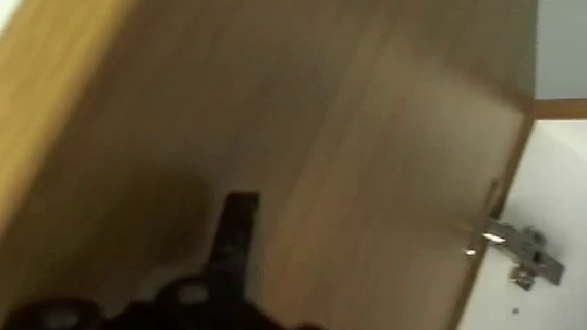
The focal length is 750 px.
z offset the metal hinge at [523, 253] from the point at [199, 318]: 44.8 cm
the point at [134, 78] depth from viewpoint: 11.8 cm
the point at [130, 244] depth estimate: 13.0 cm
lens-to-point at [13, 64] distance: 11.3 cm
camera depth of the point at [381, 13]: 21.0 cm
